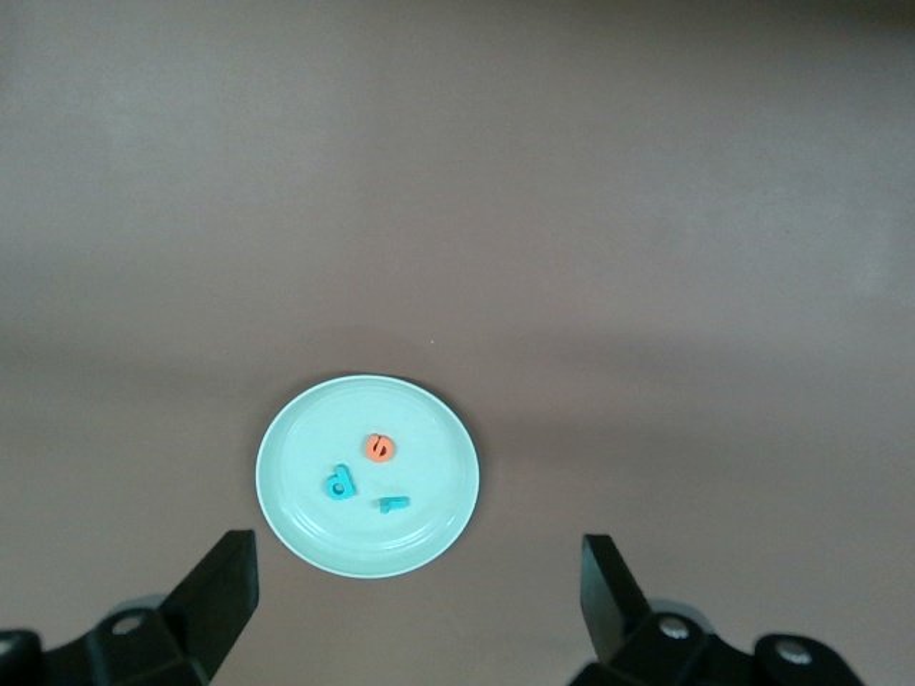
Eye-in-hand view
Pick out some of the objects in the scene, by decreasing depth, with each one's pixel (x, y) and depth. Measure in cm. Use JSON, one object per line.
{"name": "light turquoise plate", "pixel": [340, 512], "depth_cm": 52.1}
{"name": "blue plastic letter", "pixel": [386, 505], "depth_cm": 51.8}
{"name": "blue plastic letter", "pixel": [339, 486], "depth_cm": 51.3}

